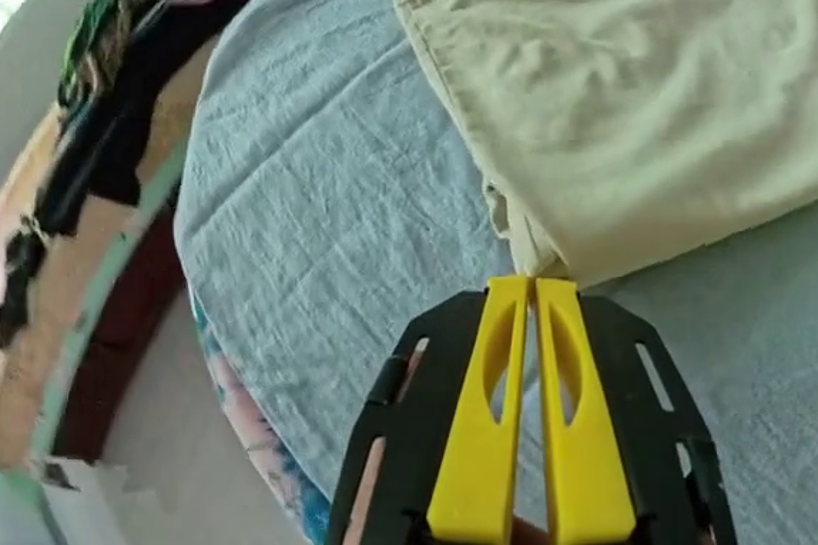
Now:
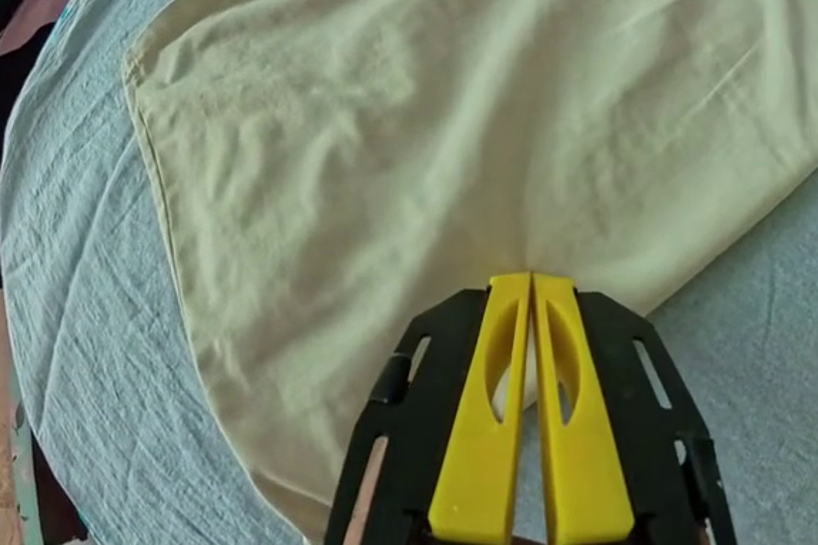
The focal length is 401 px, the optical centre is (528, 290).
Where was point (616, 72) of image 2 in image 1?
[774, 75]
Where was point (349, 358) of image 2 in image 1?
[600, 184]
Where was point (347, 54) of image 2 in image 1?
[598, 27]
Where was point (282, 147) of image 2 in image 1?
[558, 59]
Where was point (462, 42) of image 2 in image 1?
[677, 38]
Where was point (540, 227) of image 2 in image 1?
[733, 143]
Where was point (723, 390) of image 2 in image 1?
out of view
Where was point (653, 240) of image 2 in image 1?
[803, 168]
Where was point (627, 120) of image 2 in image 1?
[783, 101]
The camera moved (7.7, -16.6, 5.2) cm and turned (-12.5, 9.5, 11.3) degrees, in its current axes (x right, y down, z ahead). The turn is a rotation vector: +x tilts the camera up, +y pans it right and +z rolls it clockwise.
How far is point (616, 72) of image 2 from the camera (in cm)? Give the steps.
Same point in image 1: (774, 75)
Lens distortion: too large to triangulate
Estimated depth: about 22.8 cm
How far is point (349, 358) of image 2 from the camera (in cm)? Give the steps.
Same point in image 1: (600, 184)
Lens distortion: too large to triangulate
Estimated depth: about 19.2 cm
